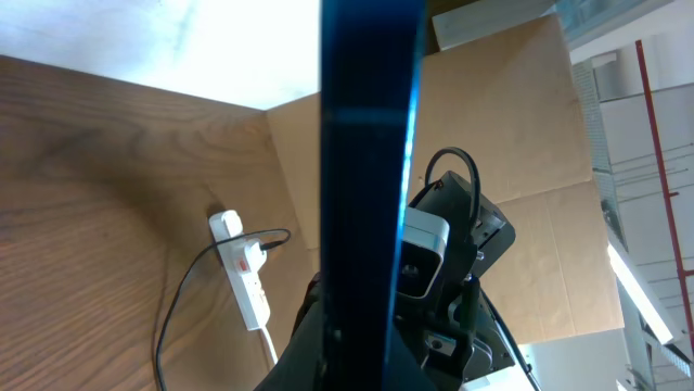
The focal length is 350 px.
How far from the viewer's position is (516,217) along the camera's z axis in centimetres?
91.0

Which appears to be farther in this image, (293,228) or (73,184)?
(293,228)

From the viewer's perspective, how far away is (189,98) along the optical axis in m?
0.617

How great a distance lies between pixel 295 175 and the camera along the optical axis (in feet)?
3.314

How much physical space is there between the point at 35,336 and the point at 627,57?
3592 millimetres

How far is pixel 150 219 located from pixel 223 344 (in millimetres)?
218

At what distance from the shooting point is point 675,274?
2.728 meters

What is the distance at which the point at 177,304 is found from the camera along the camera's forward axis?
0.451 meters

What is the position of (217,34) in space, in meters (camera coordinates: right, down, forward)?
(-0.165, -0.201, 0.436)

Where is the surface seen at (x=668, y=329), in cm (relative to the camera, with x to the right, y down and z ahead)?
(234.2, 98.1, 256.5)

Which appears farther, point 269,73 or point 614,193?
point 614,193

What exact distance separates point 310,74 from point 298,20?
0.301m

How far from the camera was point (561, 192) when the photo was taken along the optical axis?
0.884m

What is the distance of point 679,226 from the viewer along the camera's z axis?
2682mm

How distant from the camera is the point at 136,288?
39.4 centimetres

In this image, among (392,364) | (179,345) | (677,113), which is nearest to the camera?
(392,364)

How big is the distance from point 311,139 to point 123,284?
67.5 centimetres
